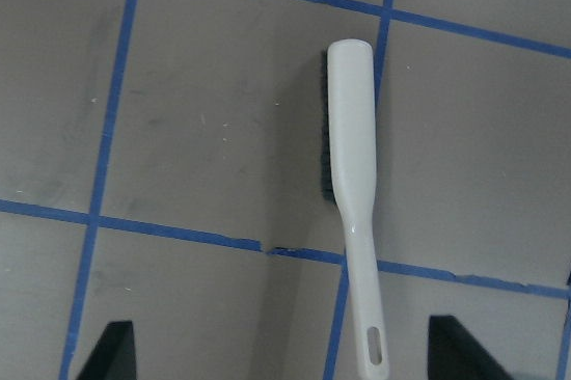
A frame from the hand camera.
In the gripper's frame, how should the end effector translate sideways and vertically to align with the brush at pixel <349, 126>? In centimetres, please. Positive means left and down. [-7.7, -5.7]
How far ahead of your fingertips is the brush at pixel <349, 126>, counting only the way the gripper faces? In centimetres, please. 25.8
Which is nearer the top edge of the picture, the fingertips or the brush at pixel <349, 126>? the brush at pixel <349, 126>
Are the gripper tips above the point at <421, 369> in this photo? yes
